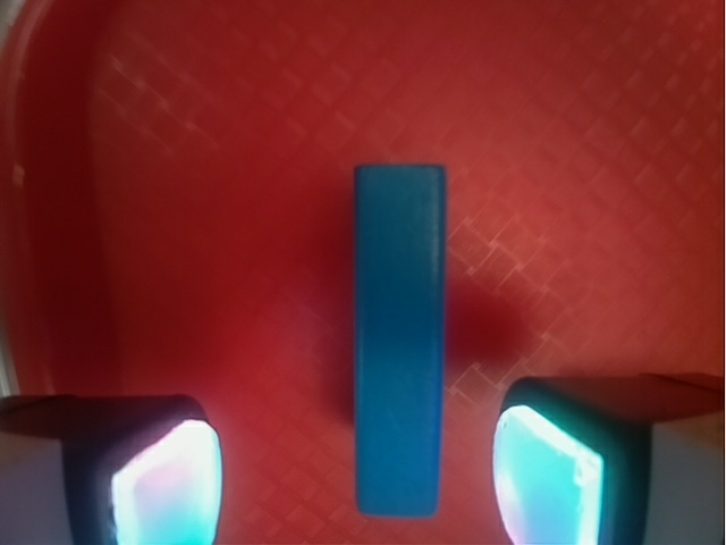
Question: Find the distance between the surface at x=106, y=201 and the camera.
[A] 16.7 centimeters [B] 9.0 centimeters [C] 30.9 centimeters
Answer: B

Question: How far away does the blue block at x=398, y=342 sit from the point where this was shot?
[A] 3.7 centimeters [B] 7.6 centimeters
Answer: B

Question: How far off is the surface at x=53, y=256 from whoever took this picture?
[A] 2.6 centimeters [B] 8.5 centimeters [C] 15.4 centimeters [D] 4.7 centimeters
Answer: B

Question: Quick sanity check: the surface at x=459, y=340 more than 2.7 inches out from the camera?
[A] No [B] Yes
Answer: B

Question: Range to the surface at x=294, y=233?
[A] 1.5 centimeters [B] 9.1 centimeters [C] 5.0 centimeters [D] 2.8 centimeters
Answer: B

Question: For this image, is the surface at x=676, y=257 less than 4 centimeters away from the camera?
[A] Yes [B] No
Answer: B

